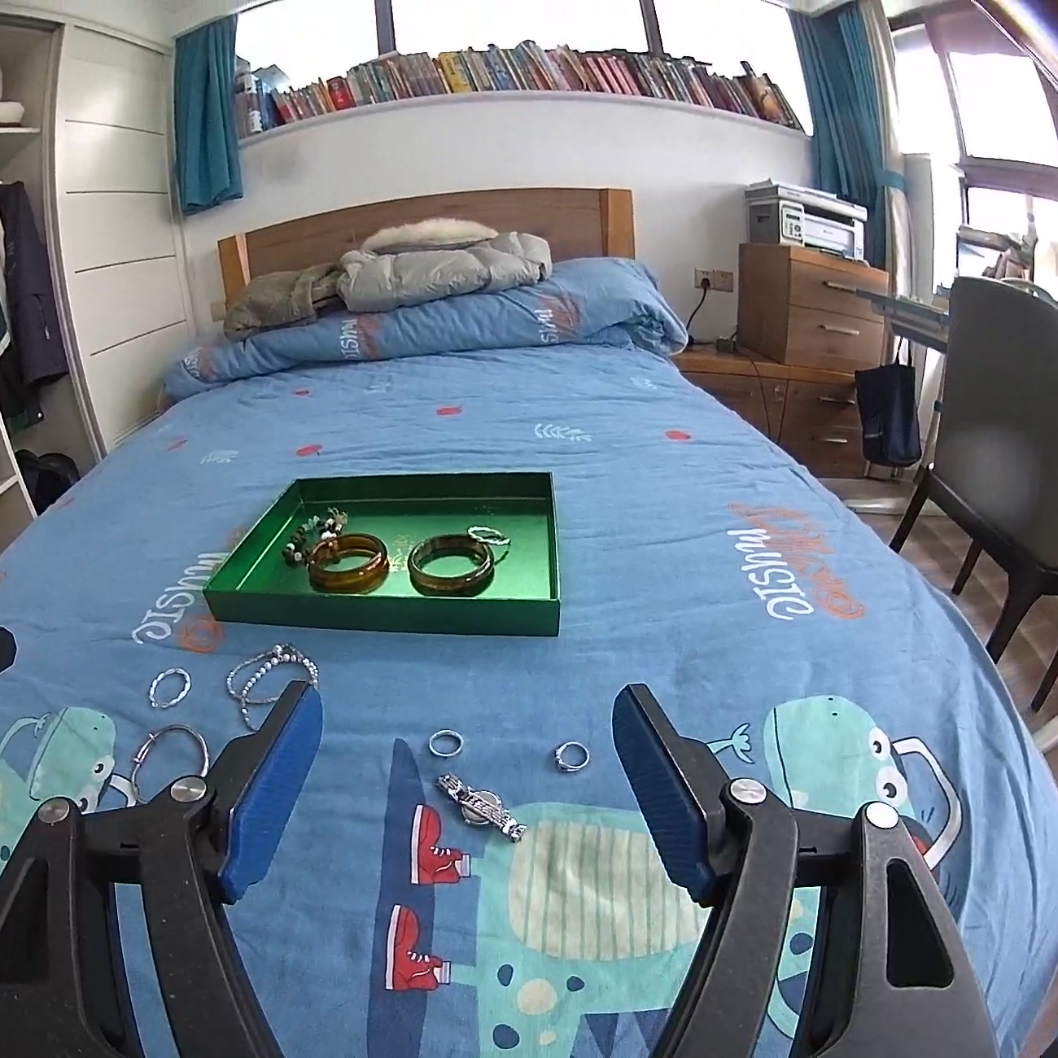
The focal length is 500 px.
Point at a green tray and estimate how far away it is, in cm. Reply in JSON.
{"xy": [399, 509], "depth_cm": 55.7}
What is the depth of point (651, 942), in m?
0.183
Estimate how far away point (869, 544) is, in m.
0.438
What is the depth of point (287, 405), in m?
1.011
